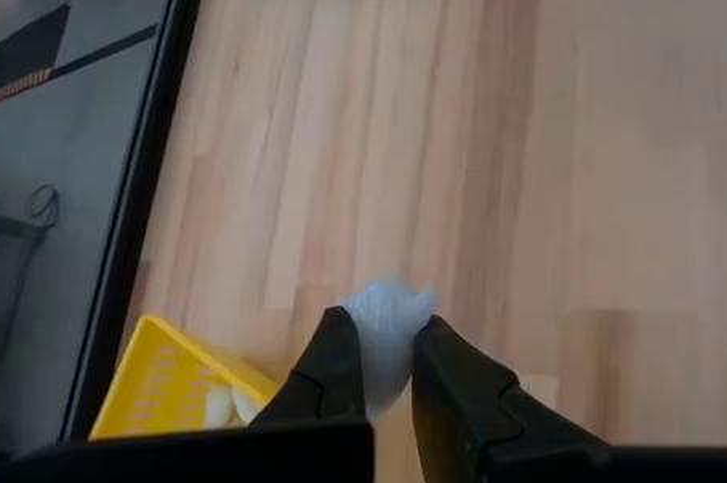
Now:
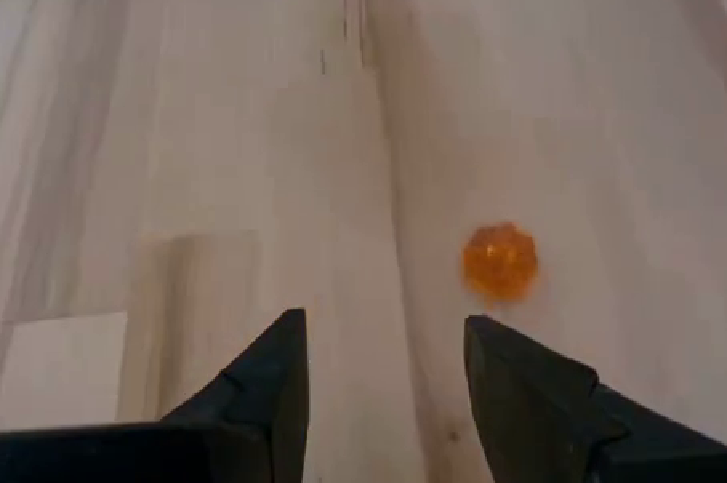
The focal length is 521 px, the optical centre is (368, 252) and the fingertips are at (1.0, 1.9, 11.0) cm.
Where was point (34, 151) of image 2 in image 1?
[457, 194]
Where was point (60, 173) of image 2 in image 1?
[483, 222]
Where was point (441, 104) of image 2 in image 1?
out of view
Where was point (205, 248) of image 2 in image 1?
[640, 325]
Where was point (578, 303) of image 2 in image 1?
out of view
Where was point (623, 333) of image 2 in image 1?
out of view
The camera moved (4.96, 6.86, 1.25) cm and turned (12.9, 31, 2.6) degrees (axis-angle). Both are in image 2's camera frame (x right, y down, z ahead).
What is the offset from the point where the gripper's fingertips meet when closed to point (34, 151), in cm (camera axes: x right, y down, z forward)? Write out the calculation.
Match in image 1: (457, 194)
Lens distortion: small
Without the rotation = (457, 194) rotated by (-12.9, -31, -2.6) degrees = (163, 318)
Disparity in y = 318 − 151 = 167 px
Pixels from centre = 318 − 252 = 66 px
Depth = (focal length × move down − pixels from centre × move ahead) ÷ disparity = (521 × 6.86 − 66 × 1.25) ÷ 167 = (3574.06 − 82.5) ÷ 167 = 3491.56 ÷ 167 = 20.9 cm
Right of the camera ≈ -13.6 cm
Down from the camera ≈ -4.1 cm
From the fingertips = (right, down, depth) − fingertips = (-13.6, -4.1, 20.9) − (1.0, 1.9, 11.0) = (-14.6, -6.0, 9.9) cm
Between the fingers? no
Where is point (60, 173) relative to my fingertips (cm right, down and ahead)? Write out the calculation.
Match in image 1: (483, 222)
Lens distortion: small
Without the rotation = (483, 222) rotated by (-12.9, -31, -2.6) degrees = (193, 345)
Disparity in y = 345 − 173 = 172 px
Pixels from centre = 345 − 252 = 93 px
Depth = (focal length × move down − pixels from centre × move ahead) ÷ disparity = (521 × 6.86 − 93 × 1.25) ÷ 172 = (3574.06 − 116.25) ÷ 172 = 3457.81 ÷ 172 = 20.1 cm
Right of the camera = (x − centre x) × depth ÷ focal length = (60 − 368) × 20.1 ÷ 521 = -11.9 cm
Down from the camera = (y − centre y) × depth ÷ focal length = (173 − 252) × 20.1 ÷ 521 = -3.0 cm
From the fingertips = (right, down, depth) − fingertips = (-11.9, -3.0, 20.1) − (1.0, 1.9, 11.0) = (-12.9, -4.9, 9.1) cm
Between the fingers? no
